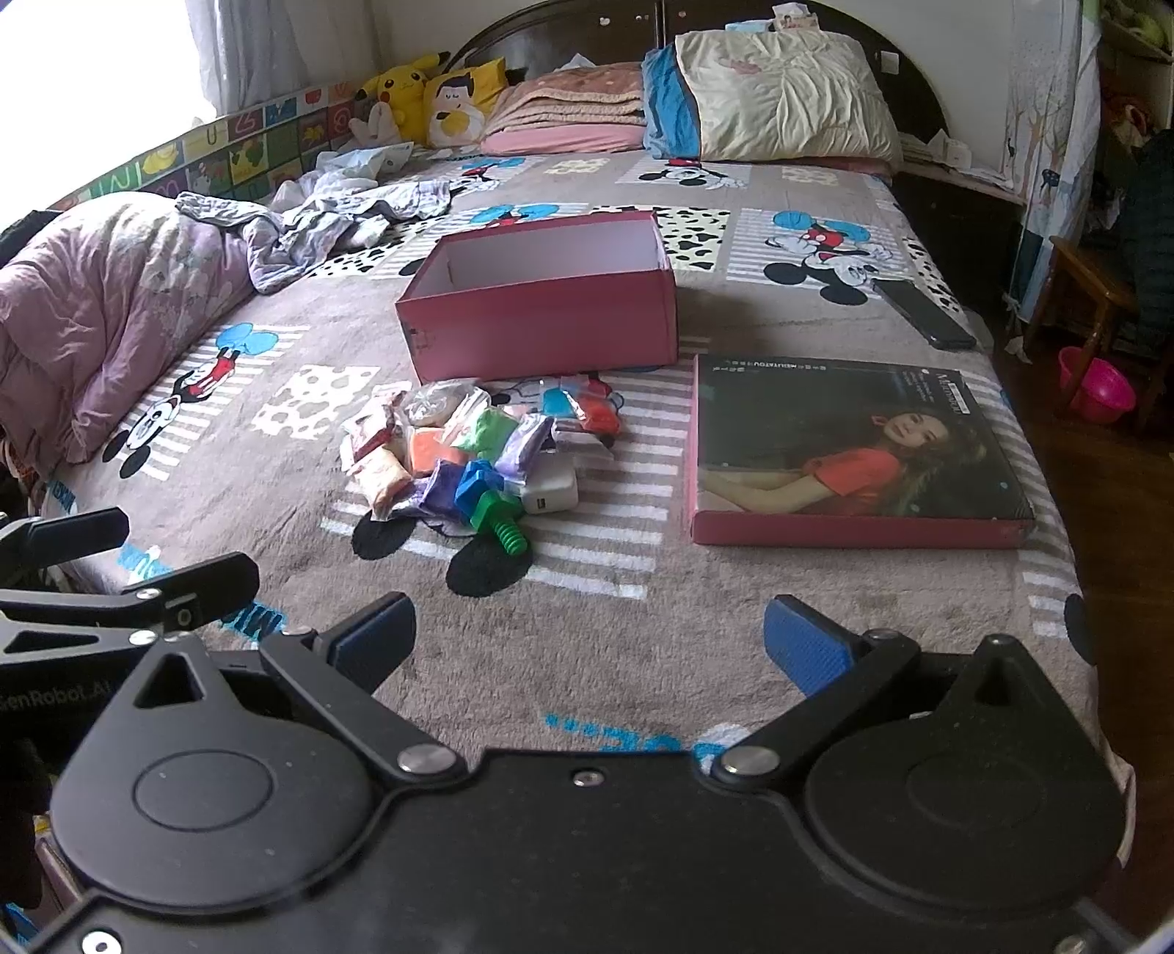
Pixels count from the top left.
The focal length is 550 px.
Placing ten identical items end to end, which would make the longer row: ten of the open pink box at pixel (544, 309) or the white charger? Return JSON. -> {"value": "the open pink box"}
Would the left-right distance between the black phone and the white charger start shrinking if the black phone rolled toward the left of the picture? Return JSON. -> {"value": "yes"}
If a tracker's offset is estimated x minus true x (rightward positive), and it put the estimate on the black phone when the truth was the white charger, is the offset negative or positive? Return JSON. -> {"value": "positive"}
Suppose the image is a map with north at the top. Is the white charger north of the black phone? Return JSON. -> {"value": "no"}
If someone claimed the white charger is larger than the open pink box at pixel (544, 309), would they be in error? Return JSON. -> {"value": "yes"}
